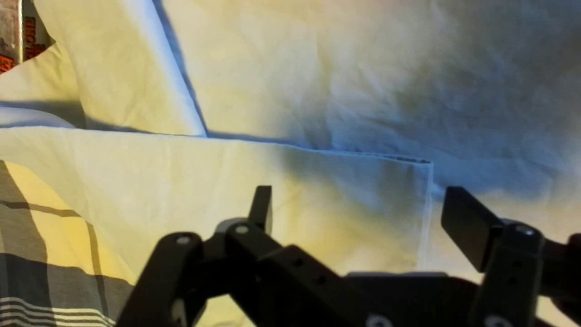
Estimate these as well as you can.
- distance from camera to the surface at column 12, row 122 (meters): 0.292
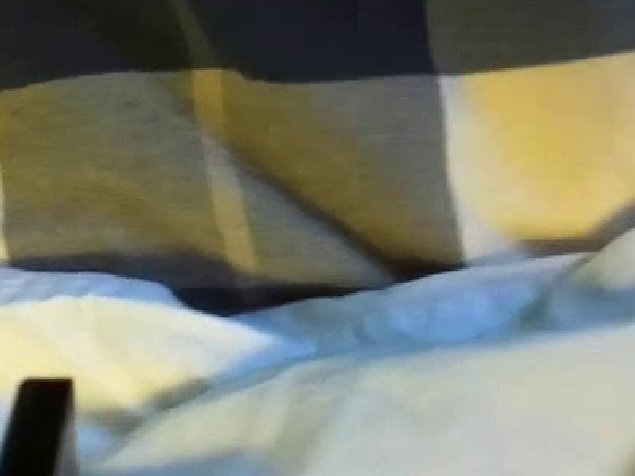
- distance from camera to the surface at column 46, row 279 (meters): 0.360
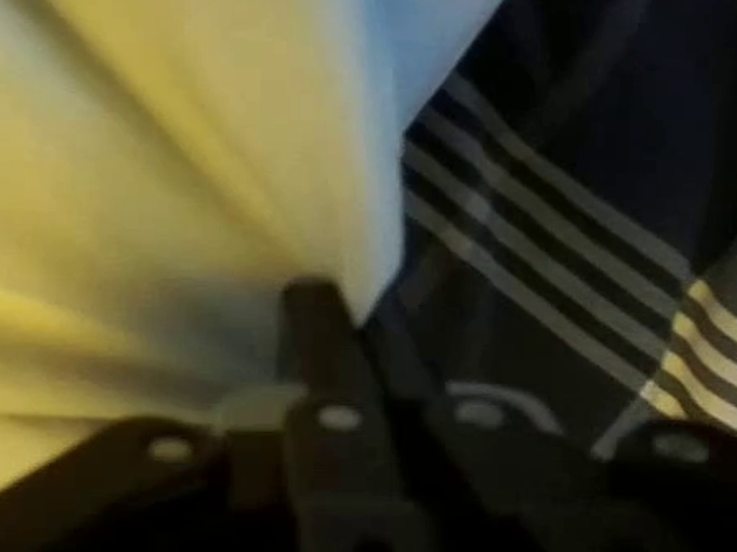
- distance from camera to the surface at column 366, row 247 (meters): 0.171
